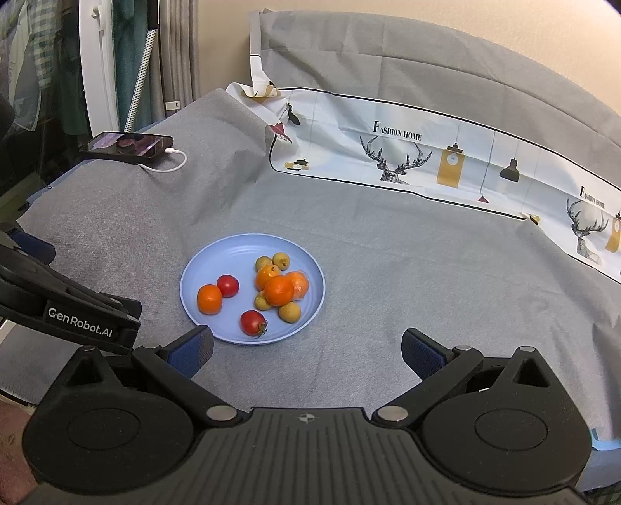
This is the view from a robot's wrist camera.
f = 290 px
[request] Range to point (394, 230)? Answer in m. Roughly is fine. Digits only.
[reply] 0.55
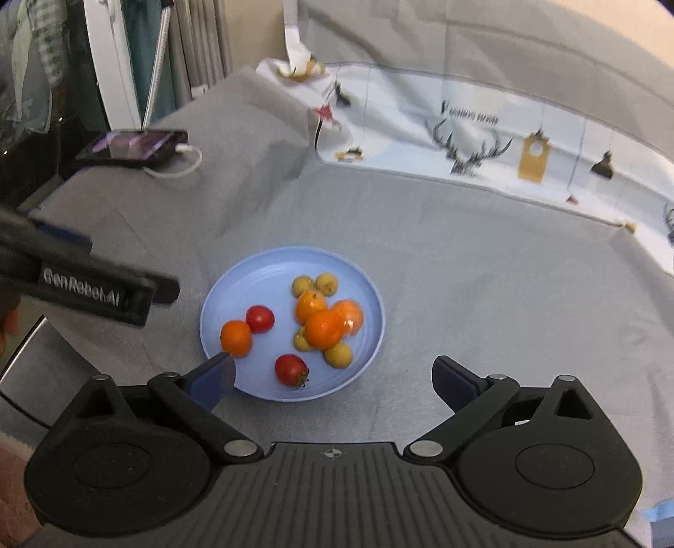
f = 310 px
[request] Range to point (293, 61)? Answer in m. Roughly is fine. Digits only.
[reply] 0.46
